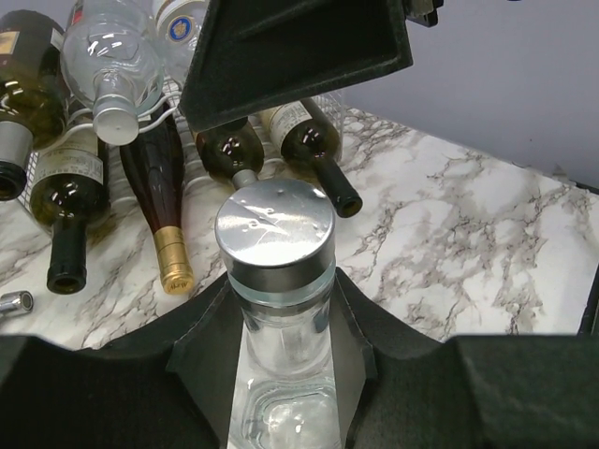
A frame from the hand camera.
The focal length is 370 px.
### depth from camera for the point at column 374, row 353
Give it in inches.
Approximately 2.6 inches.

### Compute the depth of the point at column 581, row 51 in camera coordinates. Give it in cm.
It's 41.6 centimeters away.

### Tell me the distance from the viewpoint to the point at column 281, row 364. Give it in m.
Close to 0.140 meters.

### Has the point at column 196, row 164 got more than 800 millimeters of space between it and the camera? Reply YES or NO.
NO

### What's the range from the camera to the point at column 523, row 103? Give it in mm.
Estimated at 482 millimeters.

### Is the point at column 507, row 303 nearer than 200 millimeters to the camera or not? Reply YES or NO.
NO

